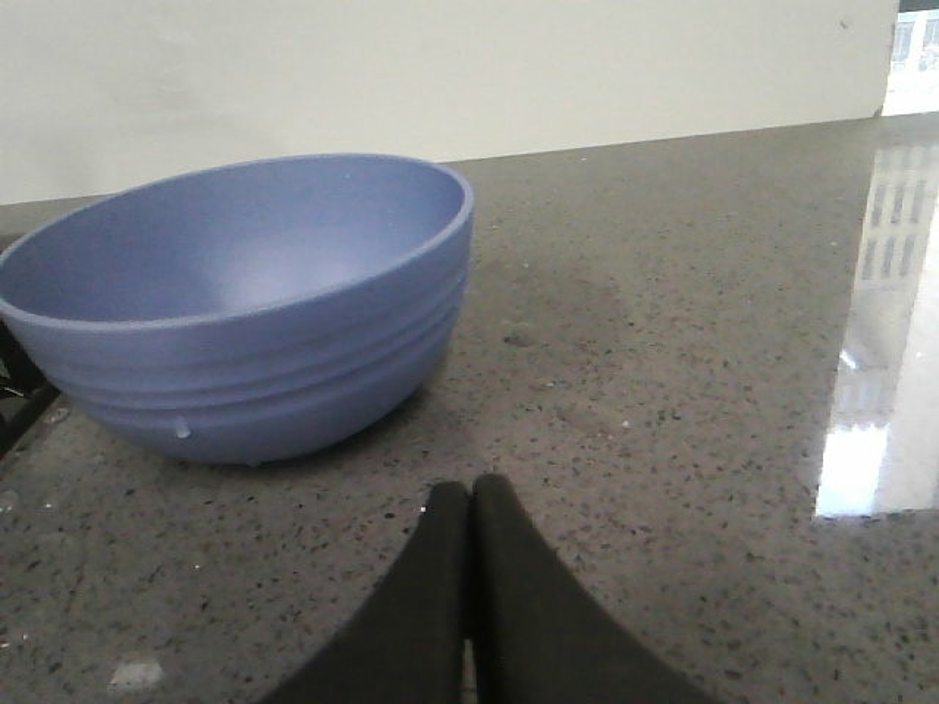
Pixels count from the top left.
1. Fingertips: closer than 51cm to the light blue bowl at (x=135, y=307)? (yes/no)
yes
